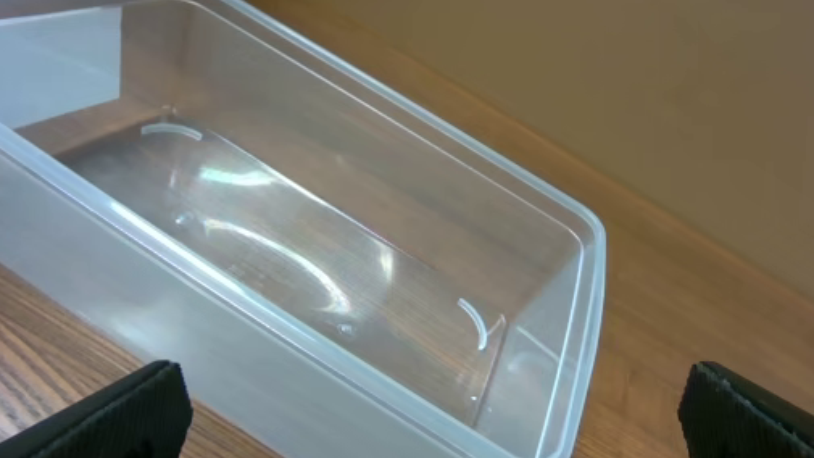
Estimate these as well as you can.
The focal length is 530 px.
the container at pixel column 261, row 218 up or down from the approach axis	down
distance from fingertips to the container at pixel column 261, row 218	27.1 cm
